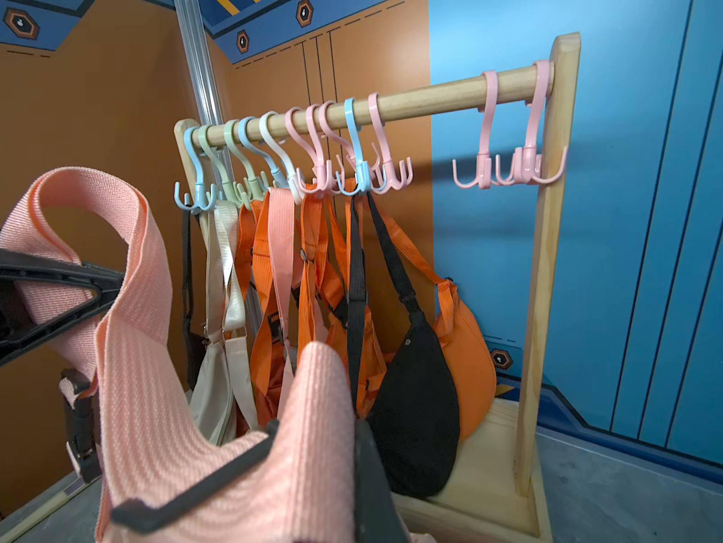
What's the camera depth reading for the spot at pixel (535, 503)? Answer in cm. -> Approx. 44.5 cm.
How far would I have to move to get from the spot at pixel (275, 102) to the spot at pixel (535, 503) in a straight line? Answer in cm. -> Approx. 86.8 cm.
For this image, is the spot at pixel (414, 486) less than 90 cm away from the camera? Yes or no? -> Yes.
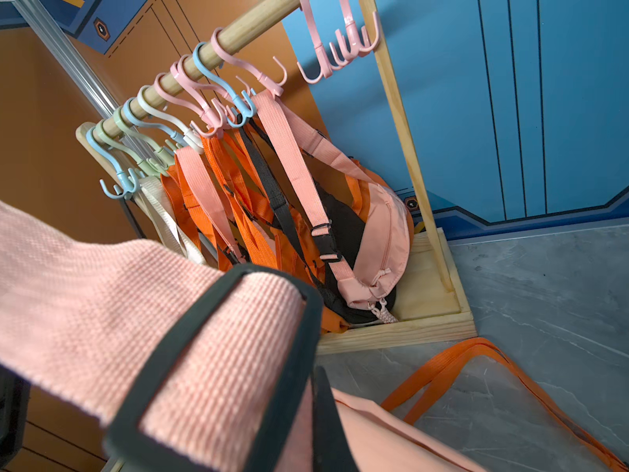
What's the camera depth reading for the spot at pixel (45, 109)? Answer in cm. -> Approx. 67.3 cm.
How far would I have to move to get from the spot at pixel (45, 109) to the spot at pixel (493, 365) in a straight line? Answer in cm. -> Approx. 114.5 cm.
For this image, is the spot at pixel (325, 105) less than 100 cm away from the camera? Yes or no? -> Yes.
